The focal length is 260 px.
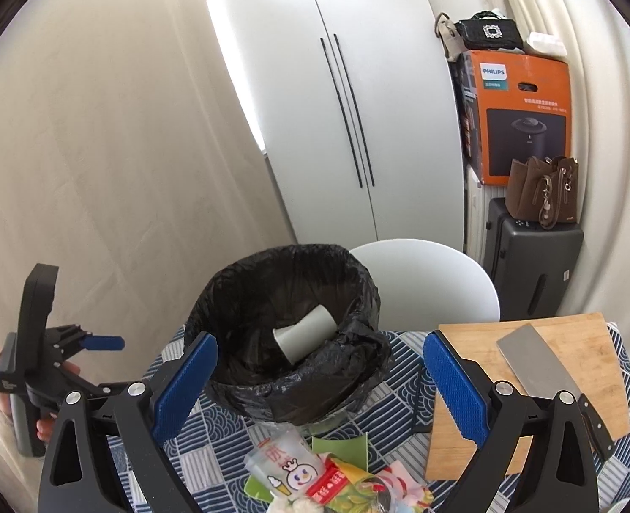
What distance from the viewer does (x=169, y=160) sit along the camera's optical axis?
30.41 inches

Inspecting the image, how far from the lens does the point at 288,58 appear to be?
978 millimetres

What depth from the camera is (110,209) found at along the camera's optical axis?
57.4 centimetres

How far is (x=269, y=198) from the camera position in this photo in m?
1.380

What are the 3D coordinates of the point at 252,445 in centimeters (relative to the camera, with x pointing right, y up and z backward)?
(-9.6, -29.0, -31.4)

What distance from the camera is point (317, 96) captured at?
1.074m

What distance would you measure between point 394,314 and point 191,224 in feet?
2.478

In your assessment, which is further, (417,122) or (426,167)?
(426,167)

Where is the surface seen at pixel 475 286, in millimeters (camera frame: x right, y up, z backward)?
(303, -56, -421)

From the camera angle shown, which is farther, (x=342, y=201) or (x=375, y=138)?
(x=342, y=201)

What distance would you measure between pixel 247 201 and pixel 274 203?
0.244 metres

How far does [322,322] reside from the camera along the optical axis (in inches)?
14.97

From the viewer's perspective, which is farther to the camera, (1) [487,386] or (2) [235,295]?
(2) [235,295]

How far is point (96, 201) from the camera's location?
0.527 meters

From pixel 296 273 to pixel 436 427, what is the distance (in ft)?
1.014

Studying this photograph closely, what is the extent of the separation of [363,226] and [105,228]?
1.241m

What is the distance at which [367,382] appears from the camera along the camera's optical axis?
0.788 feet
